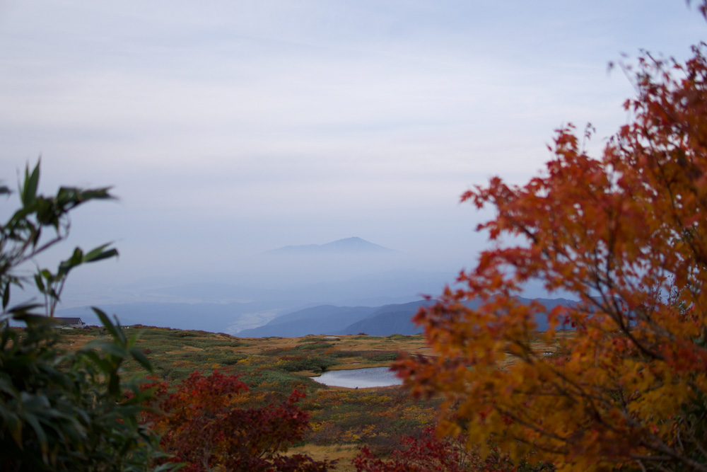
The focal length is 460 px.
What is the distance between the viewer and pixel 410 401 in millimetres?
16812

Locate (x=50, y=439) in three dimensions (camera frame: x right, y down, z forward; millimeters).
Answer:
(-1793, 1205, 2701)

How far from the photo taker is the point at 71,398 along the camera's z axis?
3.00 m

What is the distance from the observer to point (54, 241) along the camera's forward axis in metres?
2.97

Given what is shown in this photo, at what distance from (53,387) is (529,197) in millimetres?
3413

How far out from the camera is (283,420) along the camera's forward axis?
6406mm

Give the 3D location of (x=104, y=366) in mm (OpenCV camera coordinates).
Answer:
(-1620, 850, 2967)

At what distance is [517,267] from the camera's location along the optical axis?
3.04 m

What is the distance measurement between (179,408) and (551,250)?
5725mm

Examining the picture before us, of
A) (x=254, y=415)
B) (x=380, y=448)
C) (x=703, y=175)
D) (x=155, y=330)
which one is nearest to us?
(x=703, y=175)

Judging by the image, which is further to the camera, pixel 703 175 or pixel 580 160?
pixel 580 160

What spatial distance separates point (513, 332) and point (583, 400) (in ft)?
3.89

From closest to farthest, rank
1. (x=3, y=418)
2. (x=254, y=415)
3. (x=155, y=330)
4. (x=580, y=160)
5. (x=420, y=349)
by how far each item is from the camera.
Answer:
(x=3, y=418) < (x=580, y=160) < (x=254, y=415) < (x=420, y=349) < (x=155, y=330)

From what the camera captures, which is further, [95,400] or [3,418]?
[95,400]

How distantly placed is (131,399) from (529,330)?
2756 mm

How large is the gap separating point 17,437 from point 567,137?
465 centimetres

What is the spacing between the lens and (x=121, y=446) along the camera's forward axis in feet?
11.1

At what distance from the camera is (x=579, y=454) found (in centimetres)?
292

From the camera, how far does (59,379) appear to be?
285 centimetres

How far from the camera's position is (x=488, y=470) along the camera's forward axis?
269 inches

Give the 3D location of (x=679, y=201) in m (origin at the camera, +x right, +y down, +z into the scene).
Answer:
(2.56, -0.27, 3.59)

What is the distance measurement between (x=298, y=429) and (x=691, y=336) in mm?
4930

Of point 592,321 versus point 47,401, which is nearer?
point 47,401
